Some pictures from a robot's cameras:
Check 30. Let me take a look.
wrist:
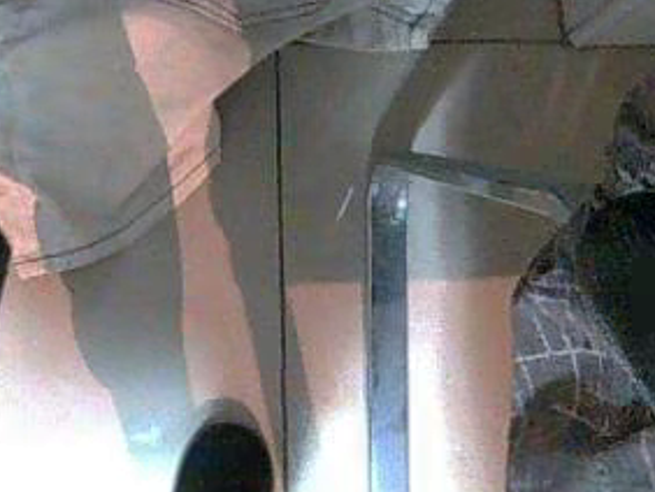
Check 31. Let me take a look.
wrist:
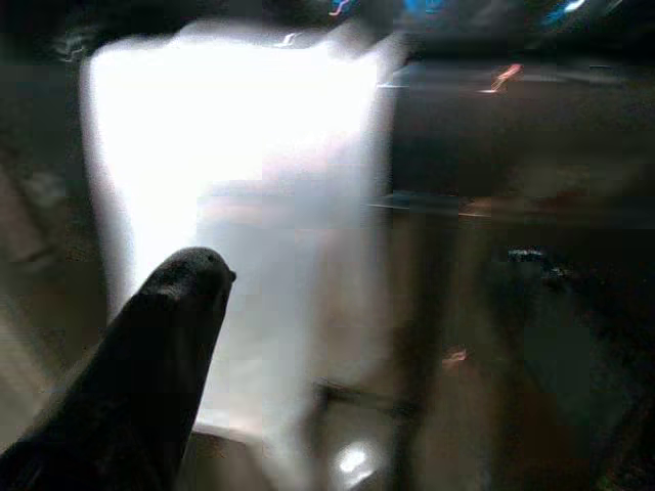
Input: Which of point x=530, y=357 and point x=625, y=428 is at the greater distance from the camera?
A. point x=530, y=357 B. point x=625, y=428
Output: A.
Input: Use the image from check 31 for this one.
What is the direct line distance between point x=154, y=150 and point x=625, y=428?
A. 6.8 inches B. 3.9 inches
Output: A.
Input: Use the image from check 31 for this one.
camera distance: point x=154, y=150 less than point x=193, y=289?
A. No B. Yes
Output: A.
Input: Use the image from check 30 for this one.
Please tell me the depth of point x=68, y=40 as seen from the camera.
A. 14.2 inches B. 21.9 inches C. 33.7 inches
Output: B.
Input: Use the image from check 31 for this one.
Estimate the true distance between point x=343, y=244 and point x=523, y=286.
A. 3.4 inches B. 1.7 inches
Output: A.
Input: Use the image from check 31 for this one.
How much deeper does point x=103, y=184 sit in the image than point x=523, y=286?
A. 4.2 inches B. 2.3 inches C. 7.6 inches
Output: A.
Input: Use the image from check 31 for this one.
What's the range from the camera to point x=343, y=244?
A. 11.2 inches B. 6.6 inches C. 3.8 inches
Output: B.
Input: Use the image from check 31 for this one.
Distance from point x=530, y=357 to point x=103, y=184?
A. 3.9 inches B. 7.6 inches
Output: B.
